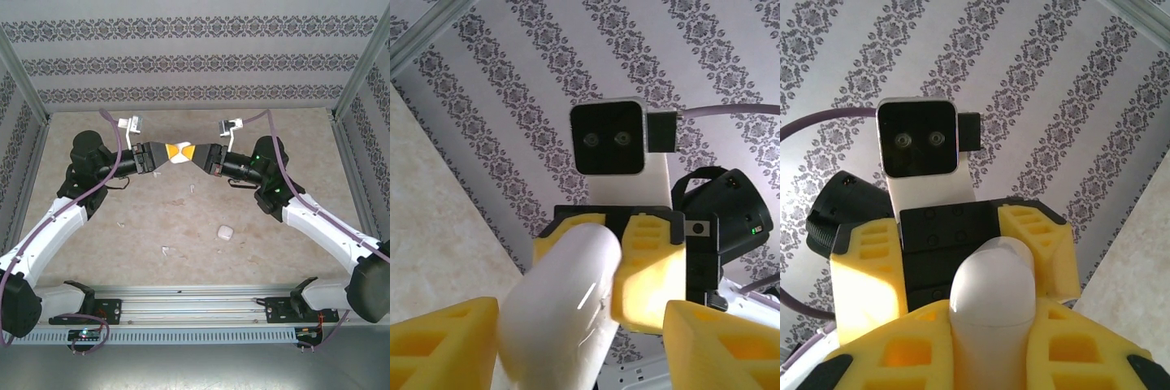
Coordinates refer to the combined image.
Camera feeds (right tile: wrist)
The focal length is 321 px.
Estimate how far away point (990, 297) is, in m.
0.074
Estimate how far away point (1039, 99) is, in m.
0.690
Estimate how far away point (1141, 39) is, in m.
0.696
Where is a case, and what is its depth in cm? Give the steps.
Position in the image: (991, 284)
Edges: (949, 313), (1034, 313)
Size in the image = 1034 - 949 = 85 px
True size ≈ 2.1 cm
Depth = focal length × true size / size in the image = 321 × 2.1 / 85 = 7.9 cm
